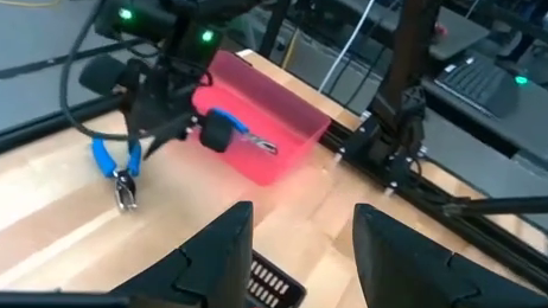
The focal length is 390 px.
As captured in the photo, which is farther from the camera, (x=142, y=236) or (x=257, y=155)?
(x=257, y=155)

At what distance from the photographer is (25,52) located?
204.6 cm

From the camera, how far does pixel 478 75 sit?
1207mm

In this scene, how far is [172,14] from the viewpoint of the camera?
0.379m

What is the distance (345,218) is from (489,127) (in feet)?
1.947

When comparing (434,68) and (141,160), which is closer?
(141,160)

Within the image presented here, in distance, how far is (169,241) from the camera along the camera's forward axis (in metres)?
0.461

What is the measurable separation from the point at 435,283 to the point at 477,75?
4.320ft

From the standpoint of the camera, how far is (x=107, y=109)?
0.591 metres

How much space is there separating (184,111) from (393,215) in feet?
1.346

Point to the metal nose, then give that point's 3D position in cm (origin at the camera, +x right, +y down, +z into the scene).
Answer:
(126, 192), at (-18.5, 4.8, 47.6)

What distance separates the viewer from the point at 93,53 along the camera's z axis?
2.325m

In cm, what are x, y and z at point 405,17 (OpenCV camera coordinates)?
(18.1, -18.9, 53.1)

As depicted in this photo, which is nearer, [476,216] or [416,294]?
[416,294]

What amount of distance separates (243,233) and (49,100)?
81.97 inches

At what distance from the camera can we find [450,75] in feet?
3.517

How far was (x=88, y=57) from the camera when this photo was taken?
7.474ft

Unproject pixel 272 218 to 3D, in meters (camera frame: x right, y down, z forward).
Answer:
(-0.003, 0.092, 0.550)
